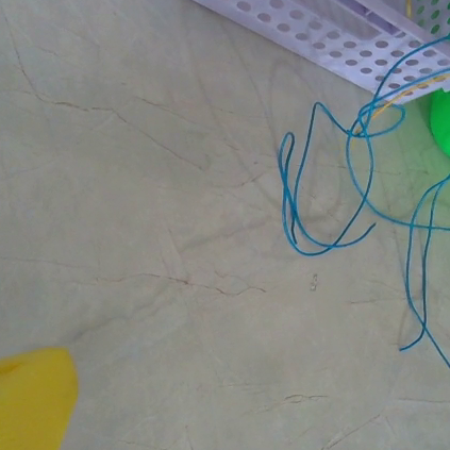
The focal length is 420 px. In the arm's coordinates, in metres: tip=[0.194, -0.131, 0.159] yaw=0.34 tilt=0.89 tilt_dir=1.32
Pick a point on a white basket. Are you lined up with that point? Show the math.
White basket: pixel (332, 7)
Going straight down, the gripper lands at: (115, 340)
Error right in the image ~ 0.091 m
Error up in the image ~ 0.187 m
Image right, in the arm's axes = (cos(yaw), sin(yaw)) = (cos(0.34), sin(0.34)) = (0.943, 0.333)
Image up, in the arm's axes = (-sin(yaw), cos(yaw)) = (-0.333, 0.943)
Move = error right * image right + error up * image up = 0.091 * (0.943, 0.333) + 0.187 * (-0.333, 0.943) = (0.024, 0.207) m
Goal = tip + move = (0.194, -0.131) + (0.024, 0.207) = (0.218, 0.076) m
Distance to move = sqrt(0.024**2 + 0.207**2) = 0.208 m
Lined up (within 0.02 m)? 0.208 >= 0.02, so no
